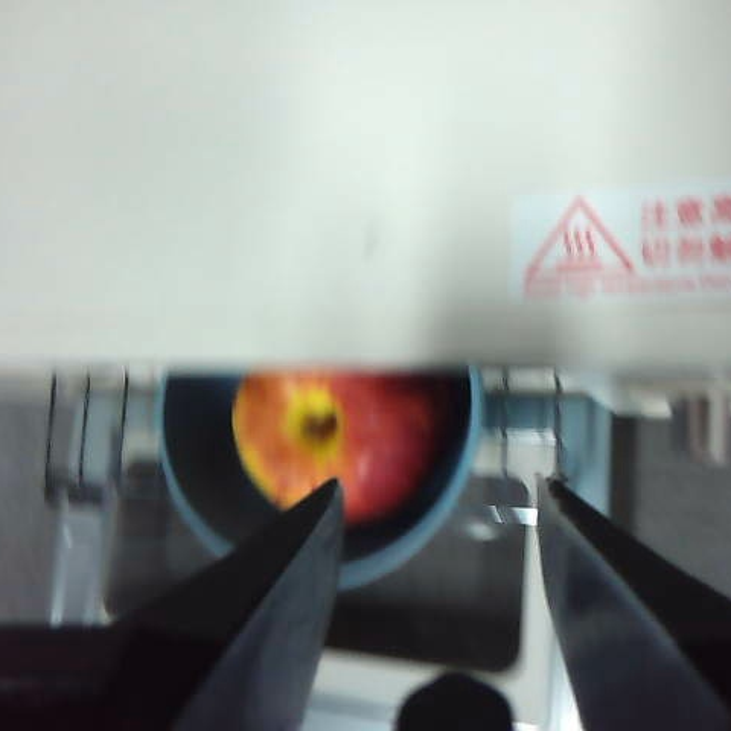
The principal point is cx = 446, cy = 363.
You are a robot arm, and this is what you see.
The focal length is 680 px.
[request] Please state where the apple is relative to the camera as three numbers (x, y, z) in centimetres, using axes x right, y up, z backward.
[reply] [-2.4, -2.1, -21.0]
